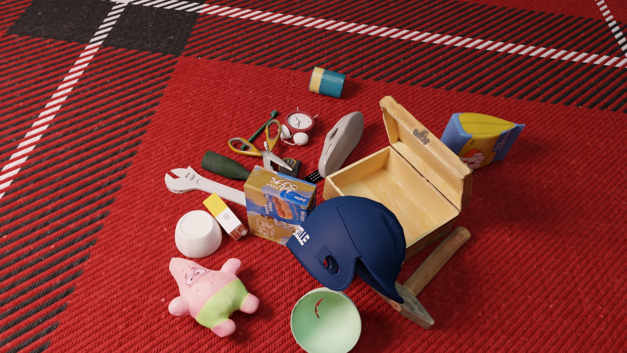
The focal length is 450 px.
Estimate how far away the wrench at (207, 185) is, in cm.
120.8
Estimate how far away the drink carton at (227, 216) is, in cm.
113.0
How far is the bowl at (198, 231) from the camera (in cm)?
110.0
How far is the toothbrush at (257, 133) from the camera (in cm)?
136.2
